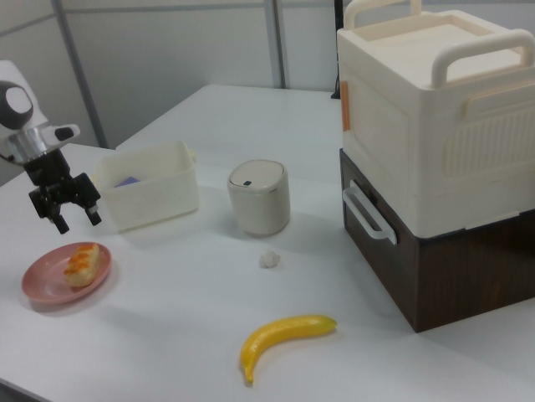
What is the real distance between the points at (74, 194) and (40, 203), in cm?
8.7
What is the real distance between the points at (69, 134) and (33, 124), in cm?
6.7
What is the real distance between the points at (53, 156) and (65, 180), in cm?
5.1
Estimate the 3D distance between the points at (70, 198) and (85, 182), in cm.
4.6
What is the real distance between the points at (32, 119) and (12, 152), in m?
0.076
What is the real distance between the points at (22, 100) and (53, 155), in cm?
12.4
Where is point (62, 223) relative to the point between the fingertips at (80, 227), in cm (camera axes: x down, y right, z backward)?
-0.8, -4.4, -1.5
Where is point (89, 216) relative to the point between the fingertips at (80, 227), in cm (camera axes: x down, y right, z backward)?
-2.3, 3.2, 3.6
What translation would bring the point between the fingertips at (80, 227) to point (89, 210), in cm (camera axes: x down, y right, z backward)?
-3.5, 3.2, 3.8
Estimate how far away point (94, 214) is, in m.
1.008
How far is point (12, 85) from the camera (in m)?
0.874
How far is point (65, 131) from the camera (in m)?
0.975
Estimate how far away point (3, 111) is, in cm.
84.4
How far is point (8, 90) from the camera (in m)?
0.861
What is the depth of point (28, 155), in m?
0.949
